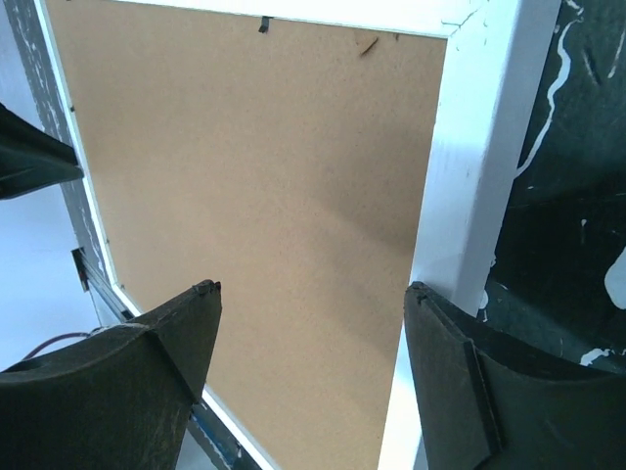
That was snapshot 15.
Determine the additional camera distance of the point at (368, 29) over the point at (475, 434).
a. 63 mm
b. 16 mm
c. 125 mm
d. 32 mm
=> a.
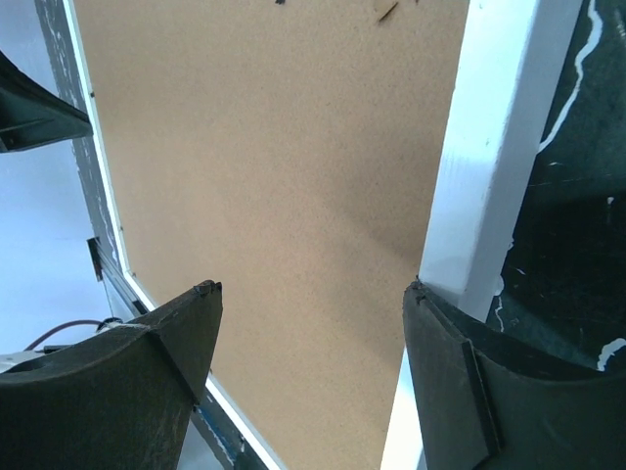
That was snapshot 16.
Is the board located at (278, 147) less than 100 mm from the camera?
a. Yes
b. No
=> b.
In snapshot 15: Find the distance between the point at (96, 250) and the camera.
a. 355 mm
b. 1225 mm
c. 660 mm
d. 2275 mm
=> c.
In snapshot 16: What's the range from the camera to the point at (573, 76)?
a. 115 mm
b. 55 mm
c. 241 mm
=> a.
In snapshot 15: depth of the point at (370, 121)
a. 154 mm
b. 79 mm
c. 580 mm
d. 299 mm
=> a.
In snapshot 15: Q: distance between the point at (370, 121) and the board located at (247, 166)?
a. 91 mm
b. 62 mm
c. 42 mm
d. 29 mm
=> a.
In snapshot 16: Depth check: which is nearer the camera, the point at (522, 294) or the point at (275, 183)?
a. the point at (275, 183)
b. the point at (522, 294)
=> b.
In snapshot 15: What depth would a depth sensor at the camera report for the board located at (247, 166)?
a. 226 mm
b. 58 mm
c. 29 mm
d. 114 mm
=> a.
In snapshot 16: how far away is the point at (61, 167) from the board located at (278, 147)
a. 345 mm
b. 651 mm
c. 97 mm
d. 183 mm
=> b.
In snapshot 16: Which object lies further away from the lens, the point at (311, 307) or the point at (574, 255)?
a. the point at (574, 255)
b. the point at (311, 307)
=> b.
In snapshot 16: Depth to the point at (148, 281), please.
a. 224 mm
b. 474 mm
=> b.
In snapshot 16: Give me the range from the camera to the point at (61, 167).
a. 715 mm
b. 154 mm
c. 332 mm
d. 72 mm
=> a.
